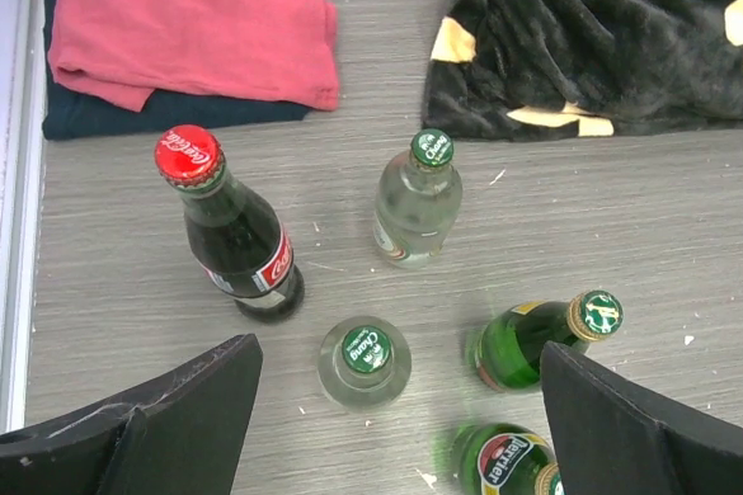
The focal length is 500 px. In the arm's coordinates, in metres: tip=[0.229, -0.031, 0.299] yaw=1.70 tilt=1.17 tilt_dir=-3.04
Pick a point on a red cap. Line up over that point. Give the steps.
Red cap: at (187, 150)
Where the gripper would land: (380, 390)
Offset right in the picture ≈ -0.088 m
Offset up in the picture ≈ 0.089 m
Picture right, in the arm's axes = (cos(yaw), sin(yaw)) = (cos(1.70), sin(1.70)) = (-0.129, 0.992)
Picture up, in the arm's axes = (-sin(yaw), cos(yaw)) = (-0.992, -0.129)
Move = offset right · picture right + offset up · picture up = -0.088 · (-0.129, 0.992) + 0.089 · (-0.992, -0.129) = (-0.077, -0.099) m
New position = tip + move = (0.229, -0.031) + (-0.077, -0.099) = (0.152, -0.130) m
Distance to move = √((-0.077)² + (-0.099)²) = 0.125 m
Lined up before the move (within 0.02 m)? 0.125 ≥ 0.02, so no
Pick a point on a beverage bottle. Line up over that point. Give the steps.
Beverage bottle: at (238, 239)
Where the gripper would land: (380, 390)
Offset right in the picture ≈ -0.081 m
Offset up in the picture ≈ 0.076 m
Picture right, in the arm's axes = (cos(yaw), sin(yaw)) = (cos(1.70), sin(1.70)) = (-0.129, 0.992)
Picture up, in the arm's axes = (-sin(yaw), cos(yaw)) = (-0.992, -0.129)
Move = offset right · picture right + offset up · picture up = -0.081 · (-0.129, 0.992) + 0.076 · (-0.992, -0.129) = (-0.065, -0.090) m
New position = tip + move = (0.229, -0.031) + (-0.065, -0.090) = (0.164, -0.121) m
Distance to move = √((-0.065)² + (-0.090)²) = 0.111 m
Lined up before the move (within 0.02 m)? 0.111 ≥ 0.02, so no
